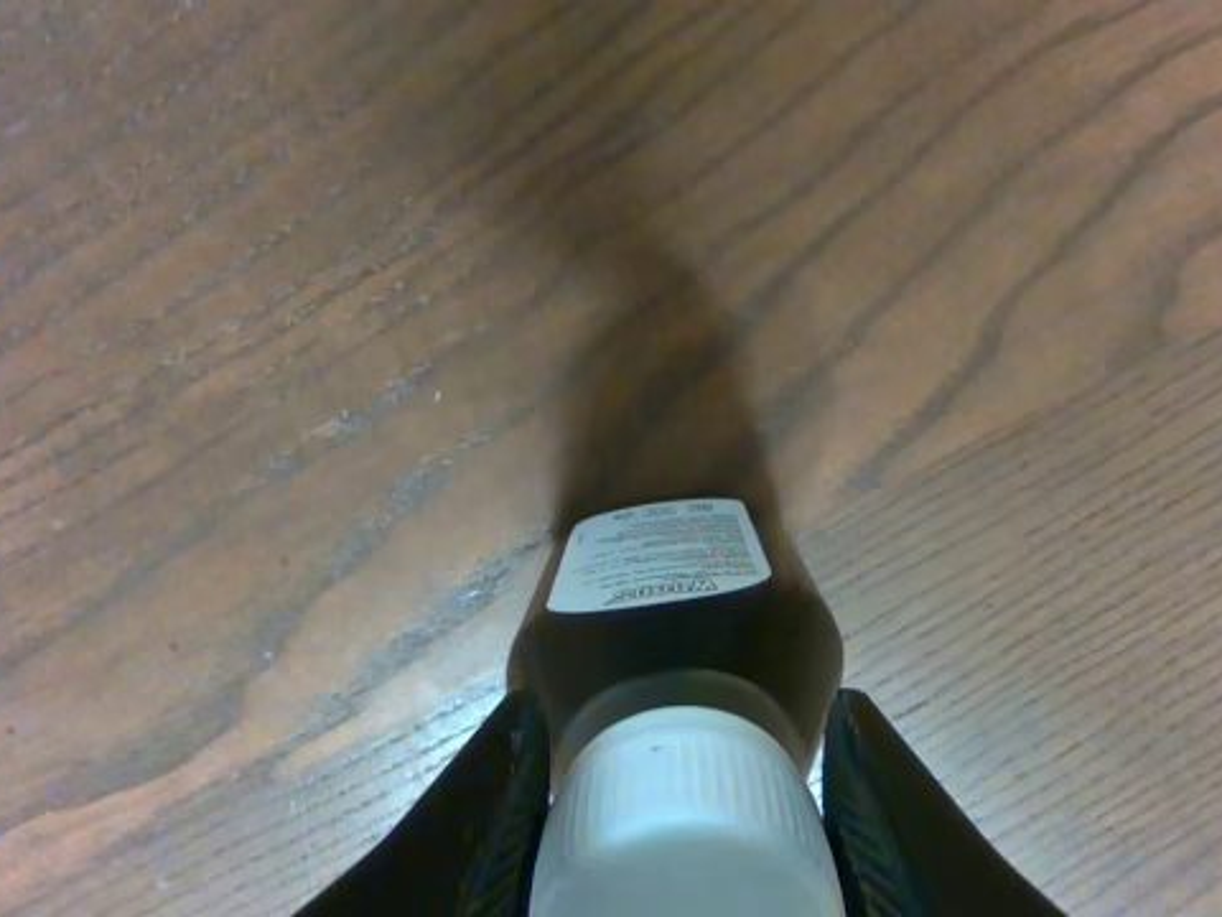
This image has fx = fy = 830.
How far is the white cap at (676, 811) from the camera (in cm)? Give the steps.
Actual span ≈ 2.5 cm
Edges: (551, 811), (815, 811)
Span in the image = 815 - 551 = 264 px
Distance from the camera = focal length · actual span / span in the image = 830 · 2.5 / 264 = 7.9 cm
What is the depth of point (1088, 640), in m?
0.190
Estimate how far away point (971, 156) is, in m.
0.171
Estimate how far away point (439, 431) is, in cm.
17.5
